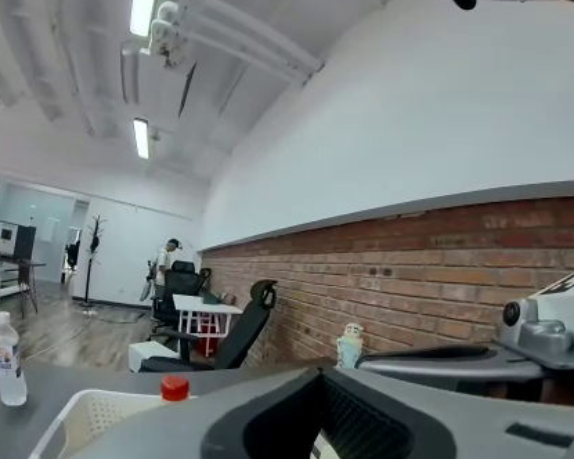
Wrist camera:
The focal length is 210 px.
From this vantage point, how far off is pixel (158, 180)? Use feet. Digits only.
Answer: 14.7
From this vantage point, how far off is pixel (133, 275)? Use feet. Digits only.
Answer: 12.8
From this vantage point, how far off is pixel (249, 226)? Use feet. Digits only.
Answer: 6.1
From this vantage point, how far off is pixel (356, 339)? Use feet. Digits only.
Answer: 2.3
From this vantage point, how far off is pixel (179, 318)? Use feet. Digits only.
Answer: 8.0
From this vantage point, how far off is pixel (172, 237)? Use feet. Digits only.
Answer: 14.7
